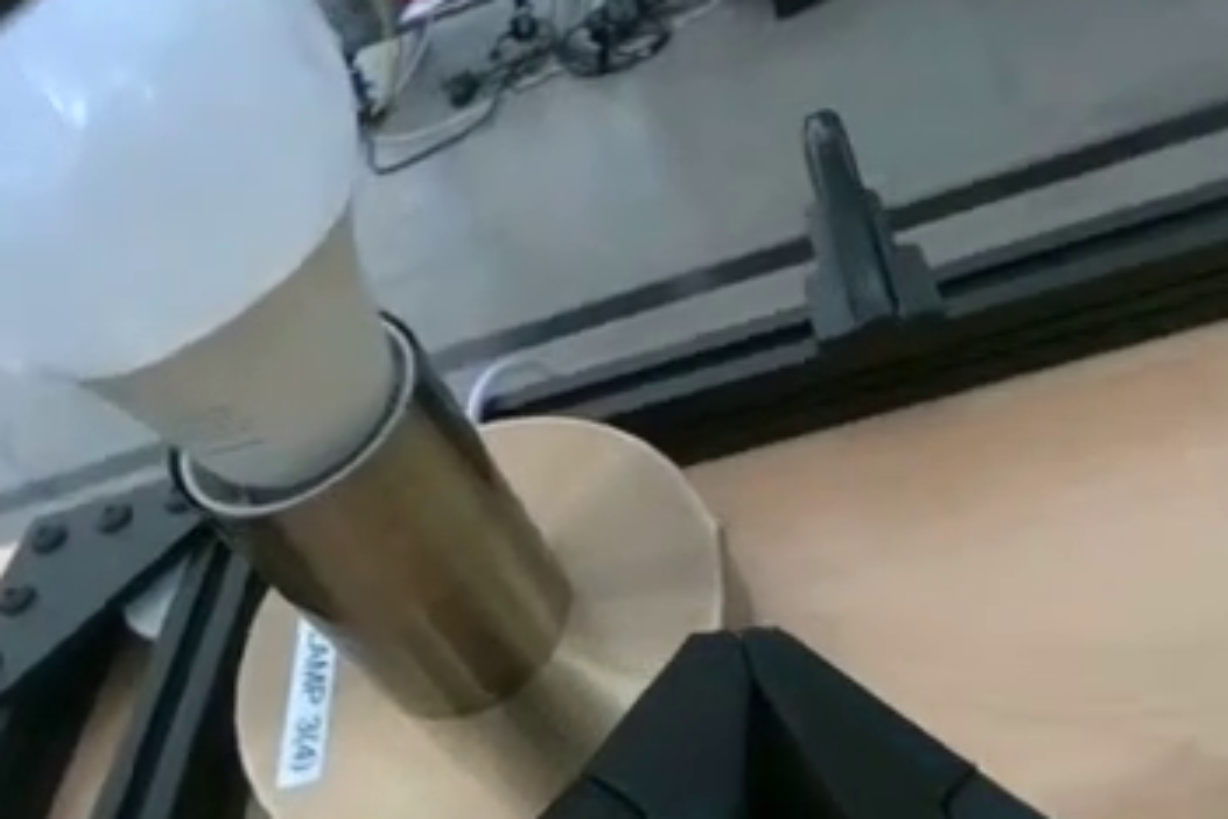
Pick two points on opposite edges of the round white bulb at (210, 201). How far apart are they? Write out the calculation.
Actual span: about 4.8 cm
Endpoints: (2, 362), (351, 93)
Apparent span = sqrt((351 - 2)^2 + (362 - 93)^2) = 441 px
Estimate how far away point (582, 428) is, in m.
0.22
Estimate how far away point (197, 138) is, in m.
0.12
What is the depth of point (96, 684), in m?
0.26
